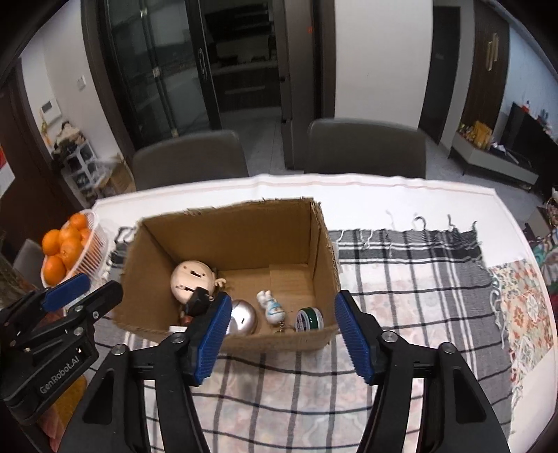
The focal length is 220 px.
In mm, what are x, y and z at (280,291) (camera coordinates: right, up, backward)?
(-2, -79, -324)

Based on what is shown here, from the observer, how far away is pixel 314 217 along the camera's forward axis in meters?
0.243

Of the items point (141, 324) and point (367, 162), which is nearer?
point (141, 324)

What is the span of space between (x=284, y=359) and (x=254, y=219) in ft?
0.644

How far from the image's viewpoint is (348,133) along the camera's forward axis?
19.93 inches

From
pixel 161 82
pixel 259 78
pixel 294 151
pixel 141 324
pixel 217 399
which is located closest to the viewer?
pixel 141 324

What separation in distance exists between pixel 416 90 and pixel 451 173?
1.302 metres

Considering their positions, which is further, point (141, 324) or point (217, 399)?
point (217, 399)

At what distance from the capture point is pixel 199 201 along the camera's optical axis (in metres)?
0.490

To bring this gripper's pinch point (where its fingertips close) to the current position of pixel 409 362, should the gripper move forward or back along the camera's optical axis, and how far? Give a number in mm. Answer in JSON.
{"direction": "back", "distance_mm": 72}

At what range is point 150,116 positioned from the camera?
1.152 meters

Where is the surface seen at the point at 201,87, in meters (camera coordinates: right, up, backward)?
(-0.501, 0.948, -1.016)

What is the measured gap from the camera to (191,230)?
0.876ft

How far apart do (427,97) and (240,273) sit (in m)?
3.424

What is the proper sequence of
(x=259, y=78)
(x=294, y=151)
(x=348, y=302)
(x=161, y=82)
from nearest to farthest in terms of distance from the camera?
(x=348, y=302) < (x=161, y=82) < (x=294, y=151) < (x=259, y=78)

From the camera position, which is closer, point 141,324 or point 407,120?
point 141,324

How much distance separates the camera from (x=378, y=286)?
0.325 m

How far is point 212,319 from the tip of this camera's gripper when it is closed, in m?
0.052

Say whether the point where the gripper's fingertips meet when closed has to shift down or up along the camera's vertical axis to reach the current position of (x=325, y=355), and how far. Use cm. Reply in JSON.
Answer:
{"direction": "down", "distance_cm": 12.7}

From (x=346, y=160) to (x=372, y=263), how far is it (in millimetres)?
316

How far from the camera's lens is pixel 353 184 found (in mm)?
490

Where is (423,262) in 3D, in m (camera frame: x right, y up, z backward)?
(0.268, -0.043, -0.343)

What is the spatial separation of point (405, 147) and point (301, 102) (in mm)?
1025

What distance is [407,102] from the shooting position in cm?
96.2

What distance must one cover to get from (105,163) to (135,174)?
1.180 meters

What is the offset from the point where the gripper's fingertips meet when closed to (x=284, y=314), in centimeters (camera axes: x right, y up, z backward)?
(0.3, -7.0, -16.4)

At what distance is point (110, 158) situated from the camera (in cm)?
121.7
